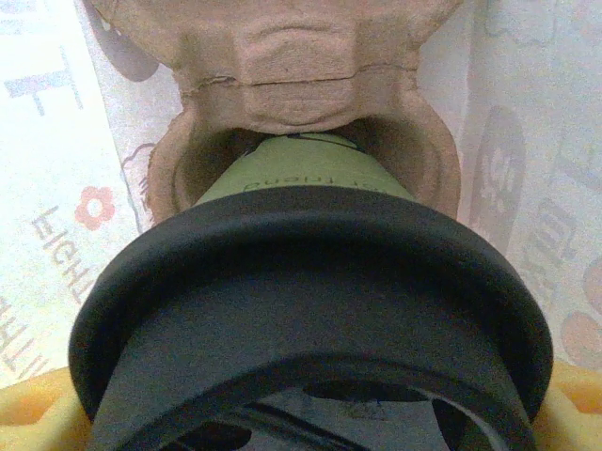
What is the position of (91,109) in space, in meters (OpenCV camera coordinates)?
(-0.088, -0.048, 0.151)

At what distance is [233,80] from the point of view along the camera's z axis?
0.115 meters

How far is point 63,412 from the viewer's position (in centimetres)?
6.2

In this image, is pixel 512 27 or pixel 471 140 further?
pixel 471 140

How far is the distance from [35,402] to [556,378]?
102mm

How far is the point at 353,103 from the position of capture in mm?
119

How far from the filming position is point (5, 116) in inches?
6.00

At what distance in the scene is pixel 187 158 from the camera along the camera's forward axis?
0.127m

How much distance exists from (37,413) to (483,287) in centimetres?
8.6

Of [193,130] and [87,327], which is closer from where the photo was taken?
[87,327]

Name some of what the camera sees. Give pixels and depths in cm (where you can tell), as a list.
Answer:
- black lid [310, 282]: 5.5 cm
- brown pulp cup carrier [282, 56]: 11.0 cm
- takeout coffee [301, 178]

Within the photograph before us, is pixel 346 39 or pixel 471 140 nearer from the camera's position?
pixel 346 39

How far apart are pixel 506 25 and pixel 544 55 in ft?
0.068

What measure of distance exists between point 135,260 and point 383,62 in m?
0.096

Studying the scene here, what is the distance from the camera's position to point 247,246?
0.060m

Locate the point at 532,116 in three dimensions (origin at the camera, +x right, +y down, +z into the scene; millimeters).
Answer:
(100, -48, 159)

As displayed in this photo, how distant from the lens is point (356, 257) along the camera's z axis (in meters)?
0.059

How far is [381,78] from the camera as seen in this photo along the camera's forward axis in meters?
0.118
